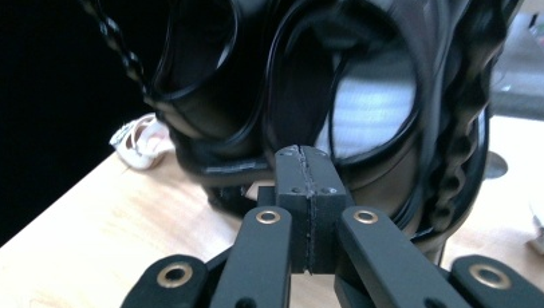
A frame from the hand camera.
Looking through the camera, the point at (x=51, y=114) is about 932 mm away.
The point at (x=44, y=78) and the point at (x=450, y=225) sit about 1110 mm from each other.
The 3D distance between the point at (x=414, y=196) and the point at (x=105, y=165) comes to 519 mm.
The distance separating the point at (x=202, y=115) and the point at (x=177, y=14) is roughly 97 mm.
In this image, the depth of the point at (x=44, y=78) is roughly 891 mm.
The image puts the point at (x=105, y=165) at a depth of 520 mm.
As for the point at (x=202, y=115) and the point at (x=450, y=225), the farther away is the point at (x=202, y=115).
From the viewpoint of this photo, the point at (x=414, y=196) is 165 mm away.
